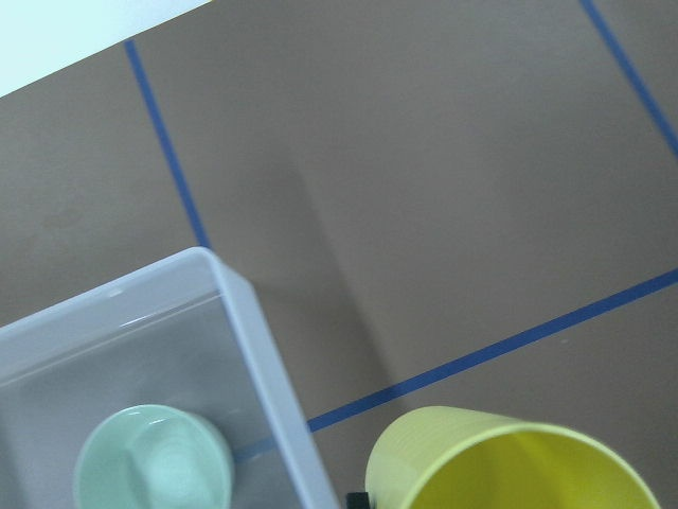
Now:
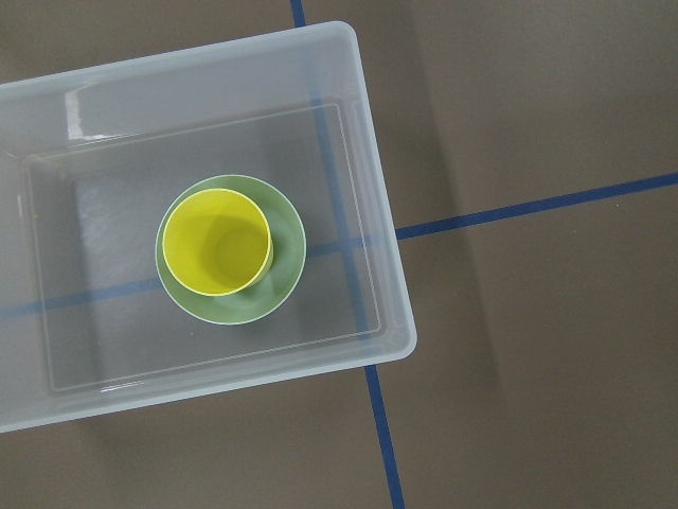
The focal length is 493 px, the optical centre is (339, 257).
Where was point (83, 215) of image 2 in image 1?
[13, 456]
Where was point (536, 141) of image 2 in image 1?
[461, 283]
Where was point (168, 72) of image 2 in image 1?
[43, 328]
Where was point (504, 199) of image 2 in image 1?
[439, 356]
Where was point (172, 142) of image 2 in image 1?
[86, 362]
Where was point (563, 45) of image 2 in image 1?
[468, 170]
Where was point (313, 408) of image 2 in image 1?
out of view
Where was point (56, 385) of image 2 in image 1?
out of view
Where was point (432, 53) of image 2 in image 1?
[332, 210]
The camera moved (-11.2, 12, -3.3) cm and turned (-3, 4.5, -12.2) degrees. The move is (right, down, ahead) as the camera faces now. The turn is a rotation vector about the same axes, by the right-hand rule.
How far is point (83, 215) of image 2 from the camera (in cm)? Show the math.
Match in image 1: (13, 456)
Lens distortion: small
Corrected for the turn = (13, 456) rotated by (3, -4.5, 12.2) degrees = (-74, 358)
Parallax in x = -74 - 83 = -157 px
Pixels from centre = -74 - 339 = -413 px
Depth = (focal length · move right - pixels from centre · move ahead) / parallax = (493 · (-11.2) - (-413) · (-3.3)) / (-157) = (-5521.6 - 1362.9) / (-157) = -6884.5 / (-157) = 43.9 cm
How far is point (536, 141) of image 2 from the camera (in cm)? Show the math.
Match in image 1: (461, 283)
Lens distortion: small
Corrected for the turn = (461, 283) rotated by (3, -4.5, 12.2) degrees = (415, 278)
Parallax in y = 278 - 141 = 137 px
Pixels from centre = 278 - 257 = 21 px
Depth = (focal length · move down - pixels from centre · move ahead) / parallax = (493 · 12 - 21 · (-3.3)) / 137 = (5916 - (-69.3)) / 137 = 5985.3 / 137 = 43.7 cm
